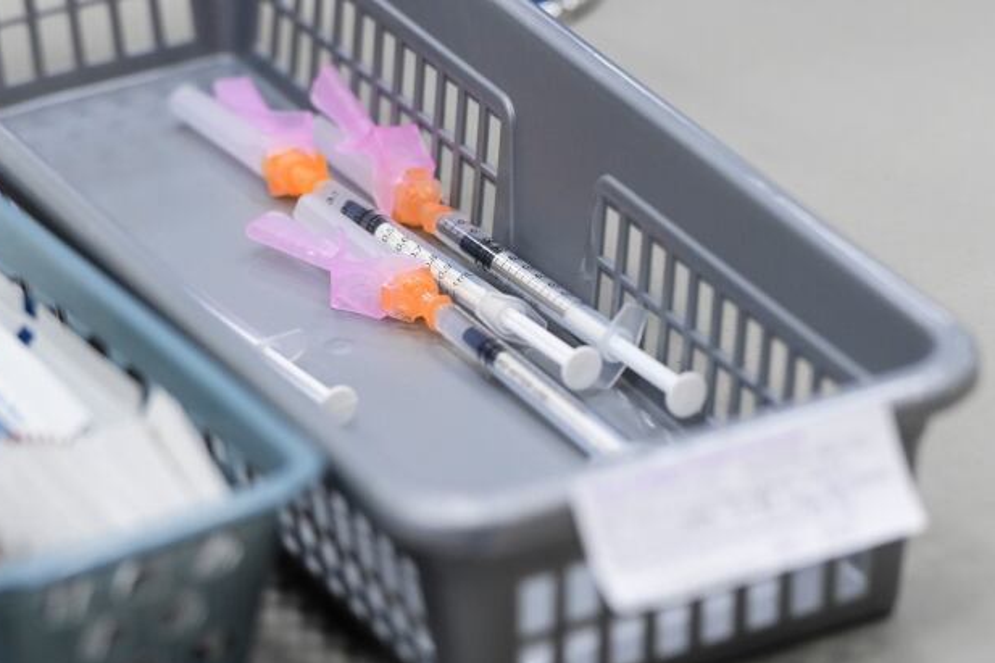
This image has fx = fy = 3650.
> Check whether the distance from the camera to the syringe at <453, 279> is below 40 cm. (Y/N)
N
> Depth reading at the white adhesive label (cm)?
78.7 cm
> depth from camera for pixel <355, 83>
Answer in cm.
102.3 cm
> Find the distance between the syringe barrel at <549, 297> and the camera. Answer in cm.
93.9 cm
